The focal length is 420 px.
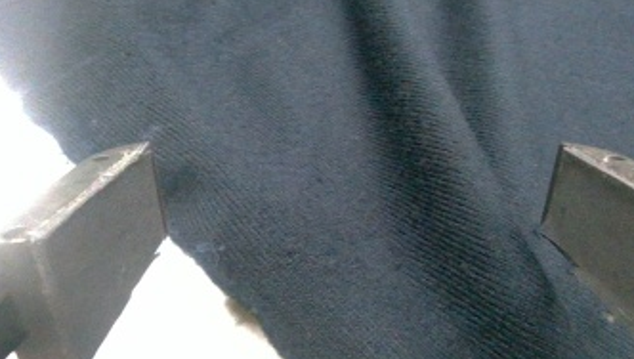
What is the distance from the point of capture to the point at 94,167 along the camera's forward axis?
0.079 metres

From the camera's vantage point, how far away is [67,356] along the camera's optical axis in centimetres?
6.2

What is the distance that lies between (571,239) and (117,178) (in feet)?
0.295

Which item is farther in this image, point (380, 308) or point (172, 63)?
point (172, 63)

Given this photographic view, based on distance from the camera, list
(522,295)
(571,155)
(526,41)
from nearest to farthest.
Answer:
(571,155) < (522,295) < (526,41)

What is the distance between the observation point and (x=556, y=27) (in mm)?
210

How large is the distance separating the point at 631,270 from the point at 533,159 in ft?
0.323

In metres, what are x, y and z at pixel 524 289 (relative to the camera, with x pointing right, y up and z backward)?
(0.055, -0.029, -0.107)

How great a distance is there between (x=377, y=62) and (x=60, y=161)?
119 millimetres

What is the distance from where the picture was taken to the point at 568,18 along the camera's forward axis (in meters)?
0.216

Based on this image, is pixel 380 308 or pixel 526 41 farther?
pixel 526 41

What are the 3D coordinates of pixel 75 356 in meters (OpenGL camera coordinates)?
(-0.036, -0.027, -0.063)

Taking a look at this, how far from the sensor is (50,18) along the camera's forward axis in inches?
6.54

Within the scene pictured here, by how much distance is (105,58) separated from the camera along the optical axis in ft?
0.494

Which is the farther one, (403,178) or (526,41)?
(526,41)

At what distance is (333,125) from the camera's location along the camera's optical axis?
159 mm

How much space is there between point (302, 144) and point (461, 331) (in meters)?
0.080

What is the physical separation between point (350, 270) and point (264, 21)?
0.118 meters

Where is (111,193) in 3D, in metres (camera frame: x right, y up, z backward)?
(-0.036, -0.003, -0.074)

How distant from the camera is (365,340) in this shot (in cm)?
10.7

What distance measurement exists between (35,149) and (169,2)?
8.1 centimetres

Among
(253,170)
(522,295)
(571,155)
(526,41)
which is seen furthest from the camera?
(526,41)

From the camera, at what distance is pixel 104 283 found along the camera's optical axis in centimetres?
7.1
